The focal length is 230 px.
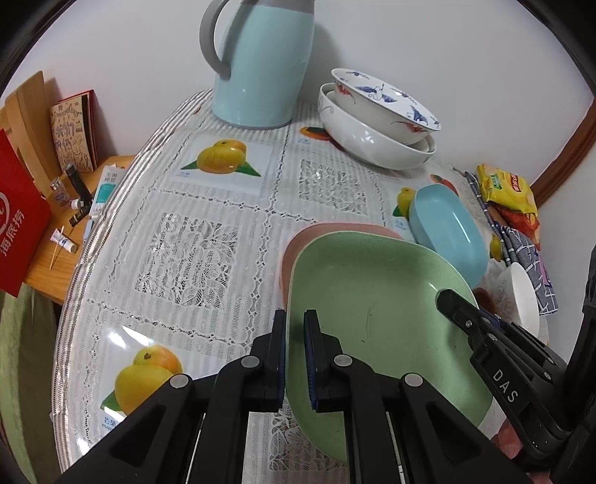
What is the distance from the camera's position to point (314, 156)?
273mm

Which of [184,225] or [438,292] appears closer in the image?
[438,292]

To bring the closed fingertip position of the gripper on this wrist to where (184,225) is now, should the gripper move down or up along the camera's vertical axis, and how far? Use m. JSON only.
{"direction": "up", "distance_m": 0.064}

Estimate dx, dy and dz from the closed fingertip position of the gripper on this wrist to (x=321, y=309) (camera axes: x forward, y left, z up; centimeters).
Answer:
(0.9, -1.7, 0.3)

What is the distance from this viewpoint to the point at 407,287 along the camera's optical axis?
0.526ft

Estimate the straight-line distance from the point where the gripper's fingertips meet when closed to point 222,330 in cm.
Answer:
5.9

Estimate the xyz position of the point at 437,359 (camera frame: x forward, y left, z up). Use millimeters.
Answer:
(126, -100, -71)

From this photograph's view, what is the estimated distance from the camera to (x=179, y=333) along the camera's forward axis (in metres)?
0.145

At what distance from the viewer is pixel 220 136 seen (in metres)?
0.251

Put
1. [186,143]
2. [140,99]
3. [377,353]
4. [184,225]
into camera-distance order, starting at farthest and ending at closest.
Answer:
[140,99] > [186,143] > [184,225] > [377,353]

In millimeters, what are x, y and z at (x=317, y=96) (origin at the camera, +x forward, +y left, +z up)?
(349, -43, 304)

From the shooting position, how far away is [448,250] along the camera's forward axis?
0.249m

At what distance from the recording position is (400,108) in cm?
30.5

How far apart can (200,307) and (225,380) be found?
0.345ft

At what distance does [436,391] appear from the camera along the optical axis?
0.055 metres

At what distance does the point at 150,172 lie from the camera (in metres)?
0.200

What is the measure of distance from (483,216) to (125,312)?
0.595 metres

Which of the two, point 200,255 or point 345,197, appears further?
point 345,197

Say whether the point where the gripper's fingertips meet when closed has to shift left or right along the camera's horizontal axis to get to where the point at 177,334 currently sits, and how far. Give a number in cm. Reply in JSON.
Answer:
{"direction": "left", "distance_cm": 8.4}

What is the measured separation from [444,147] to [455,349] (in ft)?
1.602

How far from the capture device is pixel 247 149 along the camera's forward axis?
0.248m

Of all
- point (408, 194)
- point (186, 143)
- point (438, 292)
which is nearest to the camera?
point (438, 292)

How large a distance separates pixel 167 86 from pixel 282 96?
269mm

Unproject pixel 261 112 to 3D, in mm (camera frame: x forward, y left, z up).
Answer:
(261, 44, 197)

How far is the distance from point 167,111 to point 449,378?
58.9cm

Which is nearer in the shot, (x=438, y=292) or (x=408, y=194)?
(x=438, y=292)

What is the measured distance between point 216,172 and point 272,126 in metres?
0.128
